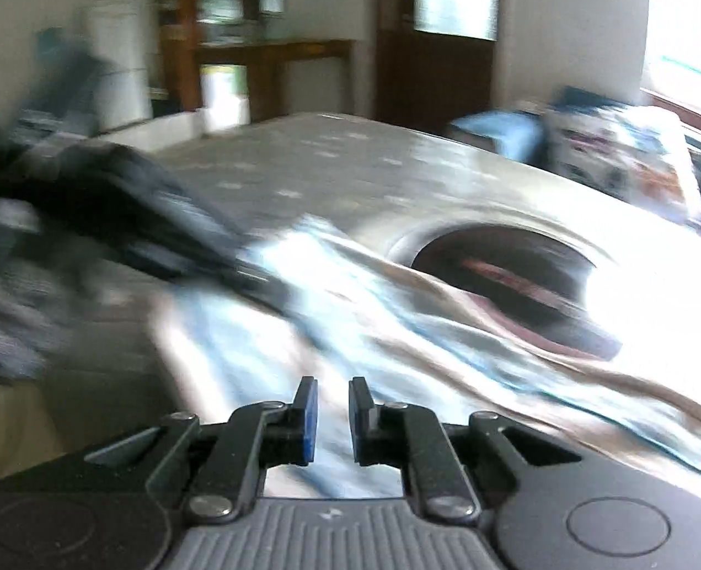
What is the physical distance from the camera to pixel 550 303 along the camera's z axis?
329 mm

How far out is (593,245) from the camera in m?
0.413

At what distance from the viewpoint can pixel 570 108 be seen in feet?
4.704

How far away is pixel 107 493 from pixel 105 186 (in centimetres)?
13.4

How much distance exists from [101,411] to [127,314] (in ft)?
0.326

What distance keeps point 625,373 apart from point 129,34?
4.661 metres

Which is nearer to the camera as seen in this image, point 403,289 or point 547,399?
point 547,399

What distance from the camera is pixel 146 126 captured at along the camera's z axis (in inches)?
140.21

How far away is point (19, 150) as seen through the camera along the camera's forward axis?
12.9cm

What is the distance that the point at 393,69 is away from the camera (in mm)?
2406

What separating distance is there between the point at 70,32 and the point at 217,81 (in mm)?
1814

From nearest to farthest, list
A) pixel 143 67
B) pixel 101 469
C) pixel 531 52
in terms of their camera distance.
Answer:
1. pixel 101 469
2. pixel 531 52
3. pixel 143 67

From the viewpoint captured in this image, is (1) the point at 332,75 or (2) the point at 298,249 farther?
(1) the point at 332,75

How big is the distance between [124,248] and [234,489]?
145mm

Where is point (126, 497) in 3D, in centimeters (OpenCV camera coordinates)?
(-3.5, 3.4, 5.2)

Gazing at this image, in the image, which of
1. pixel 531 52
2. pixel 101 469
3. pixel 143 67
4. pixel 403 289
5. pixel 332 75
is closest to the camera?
pixel 101 469

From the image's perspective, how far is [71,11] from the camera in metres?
2.769

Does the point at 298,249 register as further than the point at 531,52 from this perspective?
No

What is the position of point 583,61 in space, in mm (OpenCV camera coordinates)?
(1124, -1058, 1510)

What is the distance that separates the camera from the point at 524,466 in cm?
6.5

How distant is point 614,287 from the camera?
347mm

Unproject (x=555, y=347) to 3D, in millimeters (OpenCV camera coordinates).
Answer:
(156, 47, 283)

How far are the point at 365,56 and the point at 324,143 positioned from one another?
2.048m
